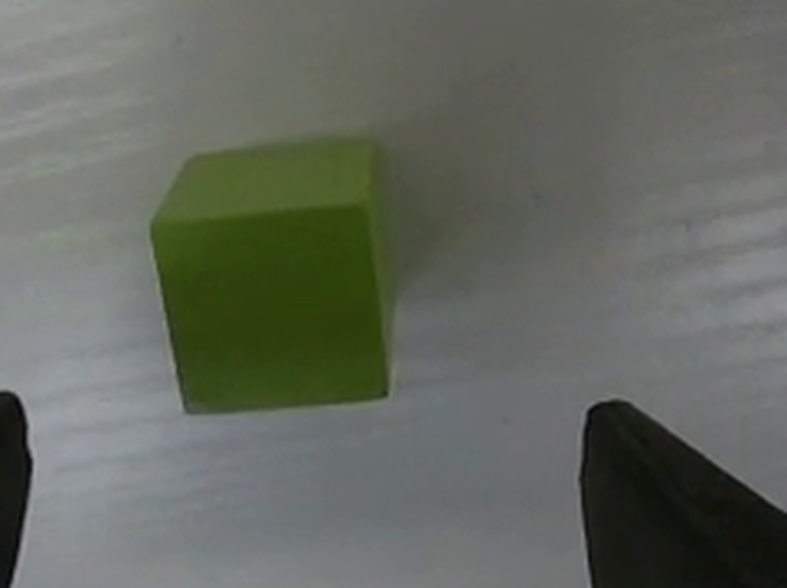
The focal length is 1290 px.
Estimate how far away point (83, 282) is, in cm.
17.2
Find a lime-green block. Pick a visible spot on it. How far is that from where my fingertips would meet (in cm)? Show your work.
Where the fingertips would meet: pixel (298, 426), depth ≈ 14.9 cm
Lime-green block: pixel (272, 230), depth ≈ 14.1 cm
Ahead = object depth − fingertip depth = 14.1 − 14.9 = -0.8 cm
Right of the fingertips ≈ -0.3 cm
Down from the fingertips ≈ -2.3 cm
Straight-line distance = √(ahead² + right² + down²) = √((-0.8)² + (-0.3)² + (-2.3)²) = 2.5 cm
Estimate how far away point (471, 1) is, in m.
0.154
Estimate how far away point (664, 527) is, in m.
0.108
